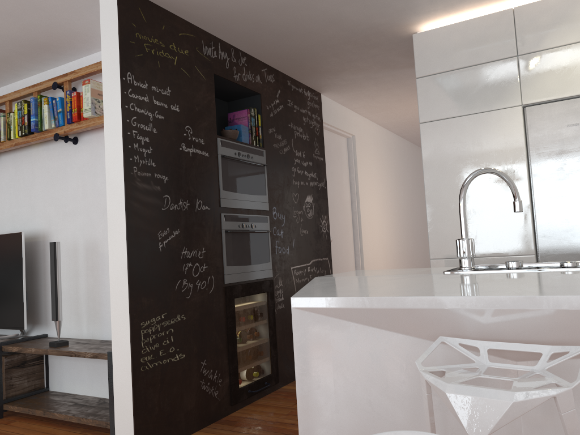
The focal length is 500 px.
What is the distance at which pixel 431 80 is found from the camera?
335 cm

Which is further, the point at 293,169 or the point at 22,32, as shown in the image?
the point at 293,169

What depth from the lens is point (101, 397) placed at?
3.45 meters

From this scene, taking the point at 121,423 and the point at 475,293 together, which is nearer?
the point at 475,293

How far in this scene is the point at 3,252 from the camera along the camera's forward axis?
3744mm

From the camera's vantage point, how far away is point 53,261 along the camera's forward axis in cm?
332

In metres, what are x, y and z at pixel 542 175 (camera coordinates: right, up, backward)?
(1.52, 0.25, -3.02)

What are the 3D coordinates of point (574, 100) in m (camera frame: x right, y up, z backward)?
(1.67, 0.69, -2.95)

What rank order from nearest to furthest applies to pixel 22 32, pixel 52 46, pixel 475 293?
1. pixel 475 293
2. pixel 22 32
3. pixel 52 46

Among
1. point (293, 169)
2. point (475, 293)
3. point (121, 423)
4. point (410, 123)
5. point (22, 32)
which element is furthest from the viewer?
point (410, 123)

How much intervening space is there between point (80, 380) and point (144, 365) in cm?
124

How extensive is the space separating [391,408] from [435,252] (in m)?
1.93

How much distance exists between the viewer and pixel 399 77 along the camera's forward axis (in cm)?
449

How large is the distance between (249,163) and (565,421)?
2860mm

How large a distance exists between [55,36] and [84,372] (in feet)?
7.53

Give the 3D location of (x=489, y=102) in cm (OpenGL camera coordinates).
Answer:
(126, 72, -317)

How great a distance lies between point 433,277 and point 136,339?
1588 millimetres

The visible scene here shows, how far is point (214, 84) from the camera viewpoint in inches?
141

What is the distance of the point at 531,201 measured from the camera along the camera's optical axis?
10.1 feet

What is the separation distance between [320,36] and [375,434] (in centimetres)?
314

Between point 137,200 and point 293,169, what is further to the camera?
point 293,169

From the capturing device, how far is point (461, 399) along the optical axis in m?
1.10

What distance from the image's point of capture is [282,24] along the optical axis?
3.30 metres
